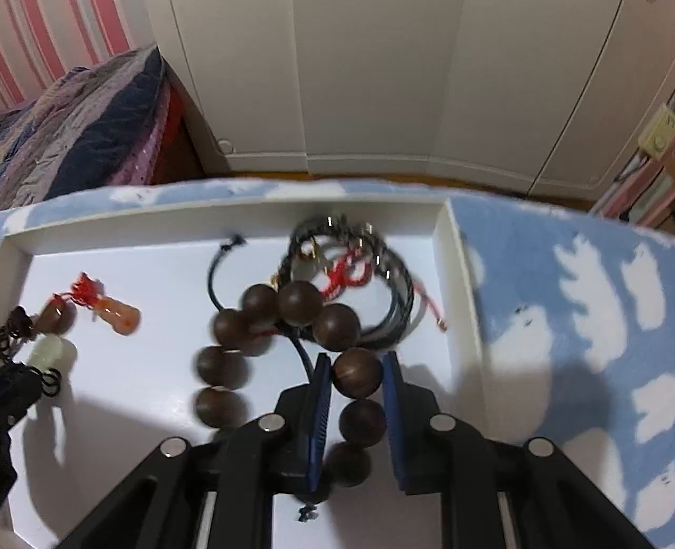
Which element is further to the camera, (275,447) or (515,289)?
(515,289)

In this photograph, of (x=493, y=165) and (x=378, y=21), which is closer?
(x=378, y=21)

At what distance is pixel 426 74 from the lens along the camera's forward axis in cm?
72.6

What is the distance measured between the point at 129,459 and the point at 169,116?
900 millimetres

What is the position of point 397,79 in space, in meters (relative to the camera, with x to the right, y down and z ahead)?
(0.155, -0.525, 0.751)

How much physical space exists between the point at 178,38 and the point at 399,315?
0.930m

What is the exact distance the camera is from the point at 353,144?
97.5cm

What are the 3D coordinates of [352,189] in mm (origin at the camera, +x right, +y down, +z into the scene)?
(9, -54, 204)

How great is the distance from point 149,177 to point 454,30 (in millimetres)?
835

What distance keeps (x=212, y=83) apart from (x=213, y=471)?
98.3 cm

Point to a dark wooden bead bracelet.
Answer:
(295, 302)

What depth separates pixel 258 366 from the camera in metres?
0.152

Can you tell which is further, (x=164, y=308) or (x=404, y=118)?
(x=404, y=118)

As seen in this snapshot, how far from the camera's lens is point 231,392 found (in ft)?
0.472

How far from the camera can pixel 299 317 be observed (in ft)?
0.441

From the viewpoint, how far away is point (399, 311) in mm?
159

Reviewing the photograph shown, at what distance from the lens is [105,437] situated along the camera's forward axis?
0.431 ft

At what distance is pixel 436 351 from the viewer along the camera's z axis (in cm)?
15.4
